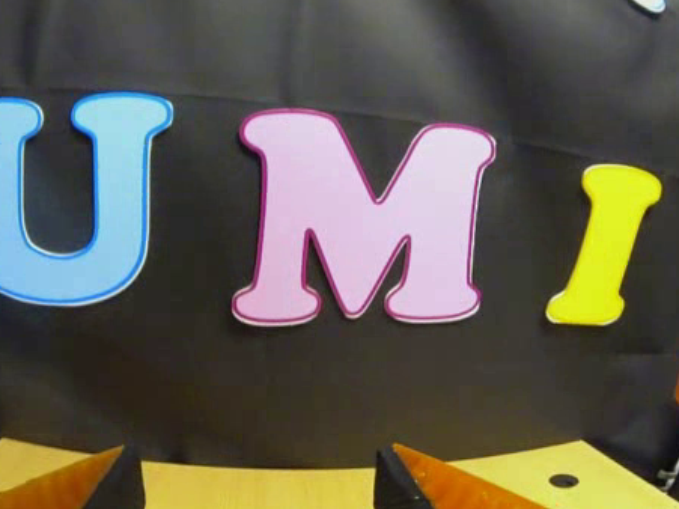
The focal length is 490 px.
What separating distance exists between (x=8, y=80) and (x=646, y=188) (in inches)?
39.17

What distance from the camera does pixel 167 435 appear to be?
67.2cm

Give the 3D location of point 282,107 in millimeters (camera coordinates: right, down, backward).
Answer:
(-68, -210, -578)

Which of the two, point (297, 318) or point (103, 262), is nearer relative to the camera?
point (103, 262)

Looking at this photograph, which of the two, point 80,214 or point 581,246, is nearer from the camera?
point 80,214

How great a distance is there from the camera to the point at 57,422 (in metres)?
0.636

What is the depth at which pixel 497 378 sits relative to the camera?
73.7cm

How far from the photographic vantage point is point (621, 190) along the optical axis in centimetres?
69.3

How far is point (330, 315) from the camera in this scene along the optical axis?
65.5cm

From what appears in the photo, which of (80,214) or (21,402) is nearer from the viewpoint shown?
(80,214)

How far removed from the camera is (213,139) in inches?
22.28

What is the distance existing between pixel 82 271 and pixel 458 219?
517mm

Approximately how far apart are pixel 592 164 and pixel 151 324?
715 millimetres

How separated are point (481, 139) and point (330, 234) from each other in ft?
0.867

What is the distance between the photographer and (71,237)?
1.792ft

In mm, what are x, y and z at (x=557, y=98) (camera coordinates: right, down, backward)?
(345, -264, -655)

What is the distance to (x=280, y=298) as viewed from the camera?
2.079 ft

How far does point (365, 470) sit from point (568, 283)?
1.602ft

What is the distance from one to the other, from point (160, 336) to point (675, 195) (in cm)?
91.5

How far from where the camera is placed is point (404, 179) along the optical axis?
632mm

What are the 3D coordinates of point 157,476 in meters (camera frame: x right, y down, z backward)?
(-0.279, 0.413, -0.662)
